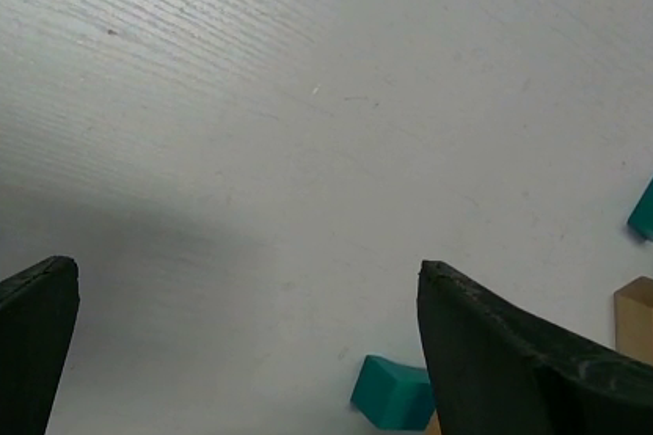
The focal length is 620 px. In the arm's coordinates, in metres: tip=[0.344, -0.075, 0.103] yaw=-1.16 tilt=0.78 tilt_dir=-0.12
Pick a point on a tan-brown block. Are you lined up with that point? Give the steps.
Tan-brown block: at (649, 307)
Going straight down, the gripper lands at: (145, 199)
Error right in the image ≈ 0.274 m
Error up in the image ≈ -0.083 m
Image right, in the arm's axes = (cos(yaw), sin(yaw)) = (cos(-1.16), sin(-1.16)) = (0.399, -0.917)
Image up, in the arm's axes = (-sin(yaw), cos(yaw)) = (0.917, 0.399)
Move = error right × image right + error up × image up = 0.274 × (0.399, -0.917) + (-0.083) × (0.917, 0.399) = (0.033, -0.284) m
Goal = tip + move = (0.344, -0.075) + (0.033, -0.284) = (0.377, -0.359) m
Length of the move = √(0.033² + (-0.284)²) = 0.286 m
Lined up (within 0.02 m)? 0.286 ≥ 0.02, so no
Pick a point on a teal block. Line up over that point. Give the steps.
Teal block: at (391, 394)
Going straight down, the gripper lands at: (145, 199)
Error right in the image ≈ 0.100 m
Error up in the image ≈ -0.095 m
Image right, in the arm's axes = (cos(yaw), sin(yaw)) = (cos(-1.16), sin(-1.16)) = (0.399, -0.917)
Image up, in the arm's axes = (-sin(yaw), cos(yaw)) = (0.917, 0.399)
Move = error right × image right + error up × image up = 0.100 × (0.399, -0.917) + (-0.095) × (0.917, 0.399) = (-0.047, -0.130) m
Goal = tip + move = (0.344, -0.075) + (-0.047, -0.130) = (0.297, -0.205) m
Length of the move = √((-0.047)² + (-0.130)²) = 0.138 m
Lined up already (within 0.02 m)? 0.138 ≥ 0.02, so no
